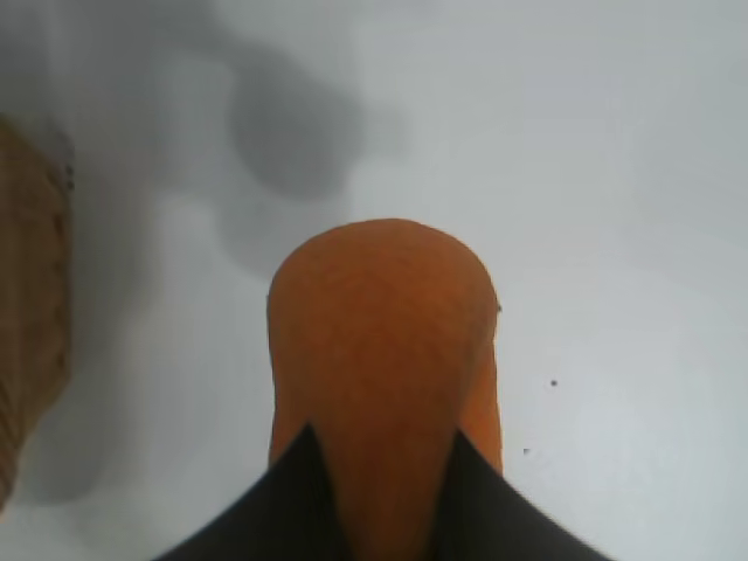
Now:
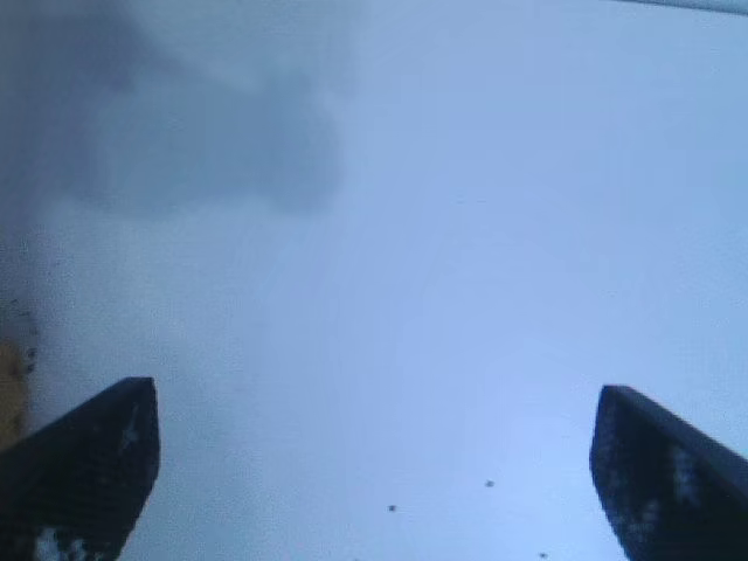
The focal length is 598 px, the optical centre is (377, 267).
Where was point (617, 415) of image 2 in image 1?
on the gripper
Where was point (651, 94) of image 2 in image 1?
out of view
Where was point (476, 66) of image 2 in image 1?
out of view
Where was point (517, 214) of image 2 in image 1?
[550, 22]
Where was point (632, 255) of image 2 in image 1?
[673, 65]
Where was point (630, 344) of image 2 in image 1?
[665, 160]
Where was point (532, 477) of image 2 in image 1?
[553, 294]
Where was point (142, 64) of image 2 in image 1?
out of view
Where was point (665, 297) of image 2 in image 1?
[706, 110]
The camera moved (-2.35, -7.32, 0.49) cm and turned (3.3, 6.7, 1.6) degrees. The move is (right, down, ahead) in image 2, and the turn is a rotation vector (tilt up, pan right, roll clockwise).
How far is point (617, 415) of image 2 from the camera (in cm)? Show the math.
Same point in image 1: it moves with the camera, so can't triangulate
Depth by eye ≈ 11.2 cm
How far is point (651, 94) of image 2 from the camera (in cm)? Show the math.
Same point in image 1: out of view, so can't triangulate
Depth by eye ≈ 28.9 cm
